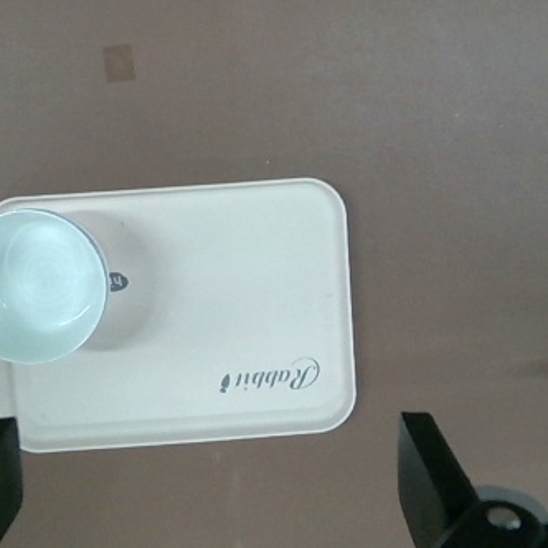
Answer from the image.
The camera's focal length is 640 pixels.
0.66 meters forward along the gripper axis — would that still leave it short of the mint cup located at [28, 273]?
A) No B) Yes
A) No
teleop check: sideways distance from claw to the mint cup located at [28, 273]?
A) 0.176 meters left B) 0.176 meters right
A) 0.176 meters left
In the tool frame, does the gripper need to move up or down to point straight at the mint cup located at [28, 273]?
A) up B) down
B) down
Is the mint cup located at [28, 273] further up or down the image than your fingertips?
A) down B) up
B) up
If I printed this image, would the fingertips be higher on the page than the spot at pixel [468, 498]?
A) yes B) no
A) yes
